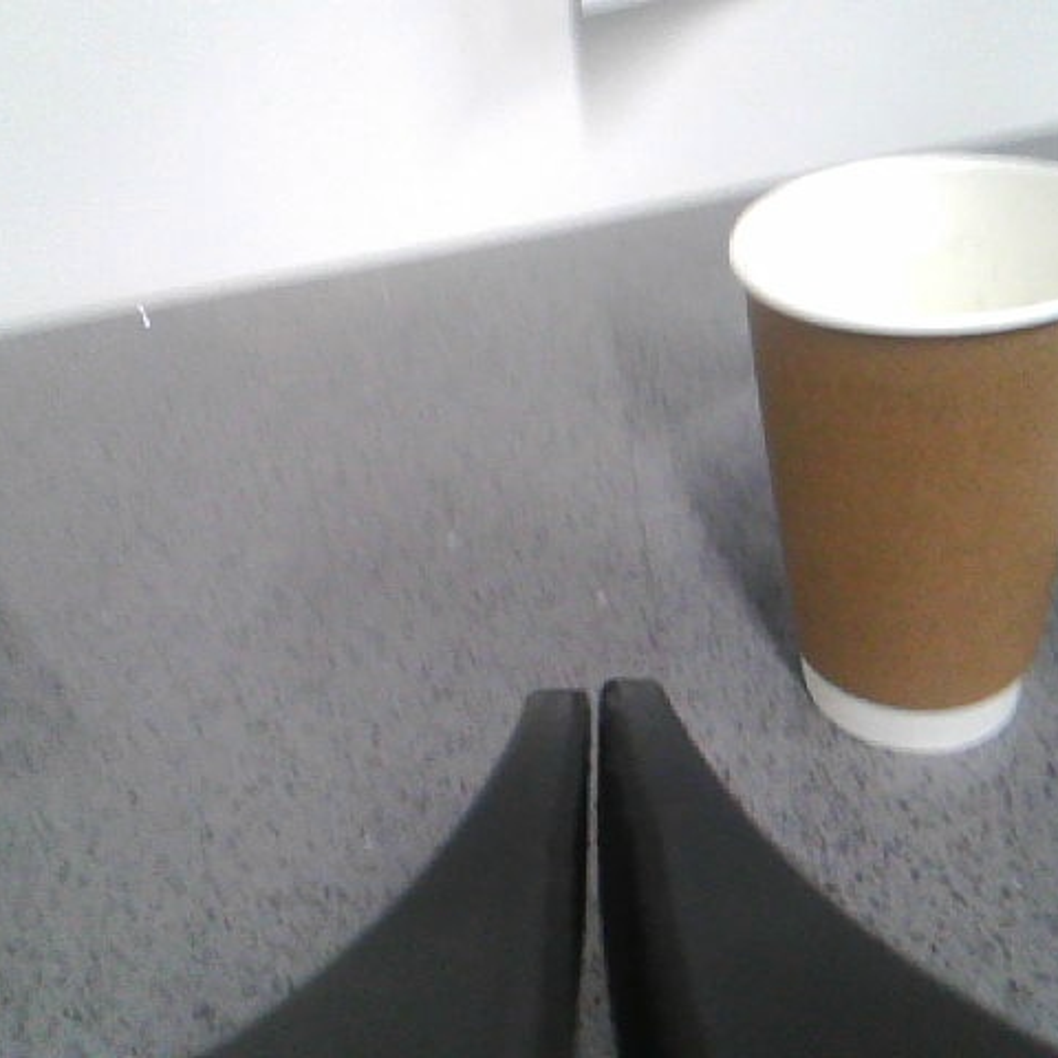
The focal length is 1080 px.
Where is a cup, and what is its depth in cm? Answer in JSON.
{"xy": [935, 452], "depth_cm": 22.2}
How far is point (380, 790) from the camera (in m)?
0.298
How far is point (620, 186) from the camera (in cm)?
63.9
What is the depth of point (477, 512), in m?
0.406
